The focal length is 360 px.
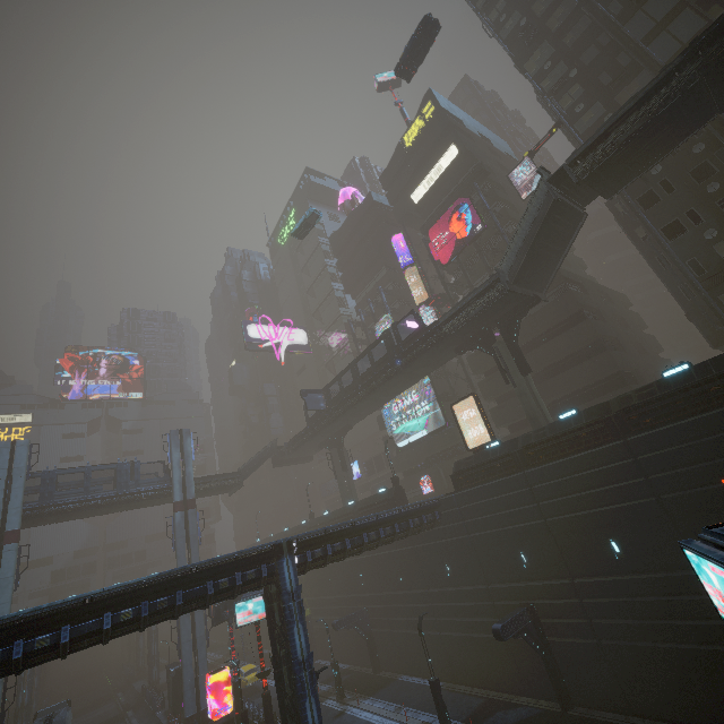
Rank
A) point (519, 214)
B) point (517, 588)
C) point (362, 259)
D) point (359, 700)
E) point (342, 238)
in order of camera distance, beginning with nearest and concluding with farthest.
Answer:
point (517, 588)
point (359, 700)
point (519, 214)
point (362, 259)
point (342, 238)

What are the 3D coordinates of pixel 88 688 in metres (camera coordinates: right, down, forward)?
(-50.52, 60.35, 66.94)

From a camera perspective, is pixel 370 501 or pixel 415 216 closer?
pixel 370 501

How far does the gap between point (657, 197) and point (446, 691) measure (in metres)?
37.7

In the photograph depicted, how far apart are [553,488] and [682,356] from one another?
187 ft

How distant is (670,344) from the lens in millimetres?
60281

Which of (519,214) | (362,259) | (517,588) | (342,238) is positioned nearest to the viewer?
(517,588)

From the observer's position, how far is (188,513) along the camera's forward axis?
38.5 m

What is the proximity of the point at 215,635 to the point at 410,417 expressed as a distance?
63614 mm

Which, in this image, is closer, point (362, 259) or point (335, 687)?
point (335, 687)

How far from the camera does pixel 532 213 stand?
23.8m

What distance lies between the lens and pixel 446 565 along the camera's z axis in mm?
26859

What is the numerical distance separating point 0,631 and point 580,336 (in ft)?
123

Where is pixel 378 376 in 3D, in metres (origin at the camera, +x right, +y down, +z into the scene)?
(1.58, 1.36, 34.78)

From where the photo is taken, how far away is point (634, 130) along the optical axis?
19250 mm

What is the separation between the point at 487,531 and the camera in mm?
24344

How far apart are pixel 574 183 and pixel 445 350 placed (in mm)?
14724

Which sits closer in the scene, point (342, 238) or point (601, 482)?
point (601, 482)

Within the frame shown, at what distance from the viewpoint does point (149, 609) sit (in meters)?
15.7

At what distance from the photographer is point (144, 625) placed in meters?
15.6

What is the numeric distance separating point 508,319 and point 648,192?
13.1m

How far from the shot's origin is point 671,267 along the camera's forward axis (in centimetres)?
2623

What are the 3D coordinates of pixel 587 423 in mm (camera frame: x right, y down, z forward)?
(12459, 3404, 19984)
